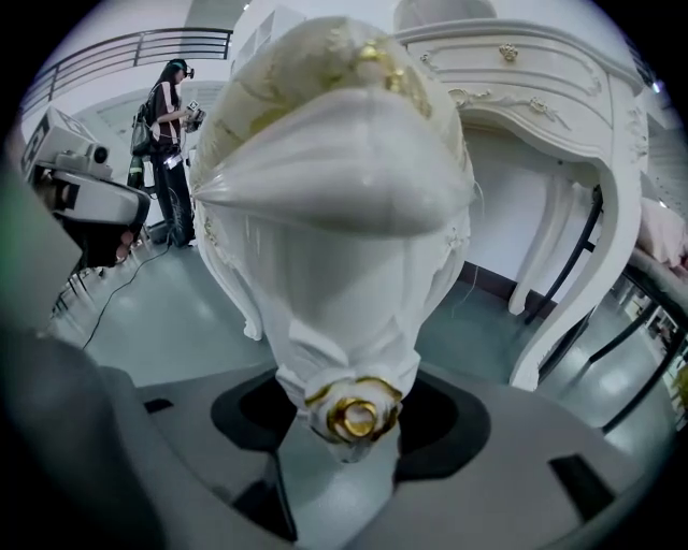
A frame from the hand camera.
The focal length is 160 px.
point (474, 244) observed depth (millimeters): 591
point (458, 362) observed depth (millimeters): 374
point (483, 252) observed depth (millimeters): 580
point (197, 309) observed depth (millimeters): 441
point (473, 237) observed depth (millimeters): 584
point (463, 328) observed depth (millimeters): 465
